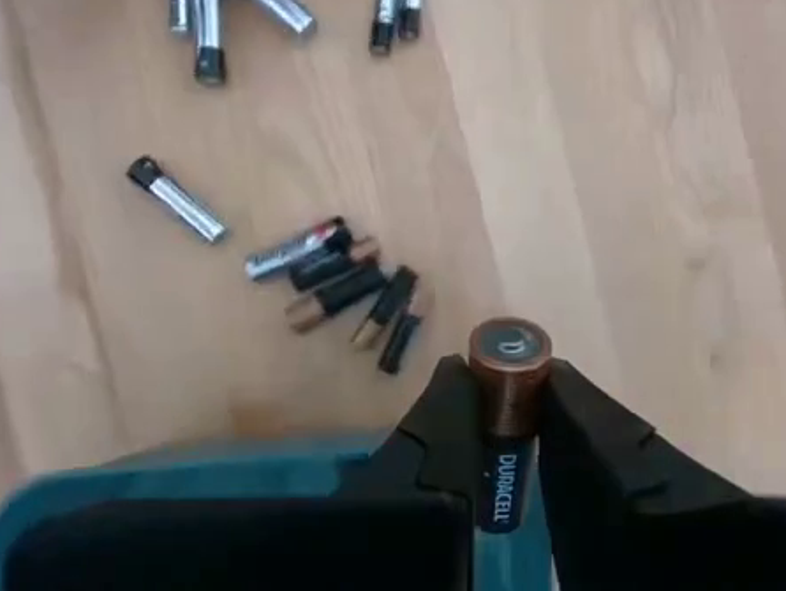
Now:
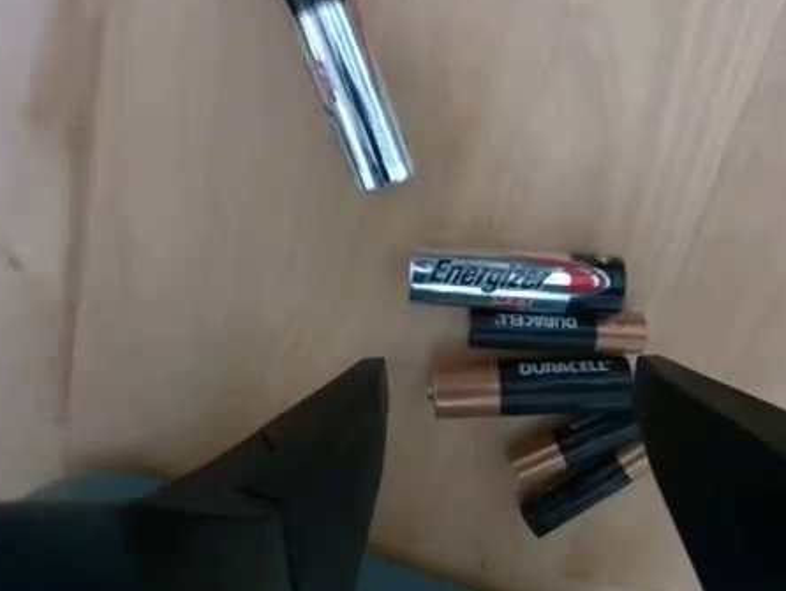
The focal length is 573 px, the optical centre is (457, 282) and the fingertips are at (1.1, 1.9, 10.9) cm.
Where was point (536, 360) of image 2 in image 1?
[331, 281]
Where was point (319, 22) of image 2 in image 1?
[157, 186]
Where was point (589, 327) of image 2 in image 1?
[344, 252]
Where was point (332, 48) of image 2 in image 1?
[167, 193]
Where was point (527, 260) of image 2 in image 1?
[296, 237]
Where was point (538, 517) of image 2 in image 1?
[387, 363]
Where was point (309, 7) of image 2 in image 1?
[151, 183]
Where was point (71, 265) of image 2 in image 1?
[102, 358]
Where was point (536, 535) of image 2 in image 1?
[391, 372]
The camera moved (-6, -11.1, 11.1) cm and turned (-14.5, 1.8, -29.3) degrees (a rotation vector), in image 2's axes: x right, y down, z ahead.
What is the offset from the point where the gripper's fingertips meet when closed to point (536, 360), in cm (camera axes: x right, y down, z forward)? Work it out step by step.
Match in image 1: (331, 281)
Lens distortion: small
With the camera's turn undone = (331, 281) rotated by (14.5, -1.8, 29.3) degrees = (362, 68)
Disparity in y = 68 - 360 = -292 px
Pixels from centre = 68 - 282 = -214 px
Depth = (focal length · move down - pixels from centre · move ahead) / disparity = (573 · (-11.1) - (-214) · 11.1) / (-292) = (-6360.3 - (-2375.4)) / (-292) = -3984.9 / (-292) = 13.6 cm
Right of the camera = (x - centre x) · depth / focal length = (536 - 457) · 13.6 / 573 = 1.9 cm
Down from the camera = (y - centre y) · depth / focal length = (360 - 282) · 13.6 / 573 = 1.9 cm
From the fingertips = (right, down, depth) - fingertips = (1.9, 1.9, 13.6) - (1.1, 1.9, 10.9) = (0.8, 0.0, 2.7) cm
Would the fingertips close on that exact spot? no
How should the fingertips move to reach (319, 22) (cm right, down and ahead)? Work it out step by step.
Match in image 1: (157, 186)
Lens distortion: small
With the camera's turn undone = (157, 186) rotated by (14.5, -1.8, 29.3) degrees = (235, -134)
Disparity in y = -134 - 22 = -156 px
Pixels from centre = -134 - 282 = -416 px
Depth = (focal length · move down - pixels from centre · move ahead) / disparity = (573 · (-11.1) - (-416) · 11.1) / (-156) = (-6360.3 - (-4617.6)) / (-156) = -1742.7 / (-156) = 11.2 cm
Right of the camera = (x - centre x) · depth / focal length = (319 - 457) · 11.2 / 573 = -2.7 cm
Down from the camera = (y - centre y) · depth / focal length = (22 - 282) · 11.2 / 573 = -5.1 cm
From the fingertips = (right, down, depth) - fingertips = (-2.7, -5.1, 11.2) - (1.1, 1.9, 10.9) = (-3.8, -7.0, 0.3) cm
Would the fingertips close on that exact spot? no
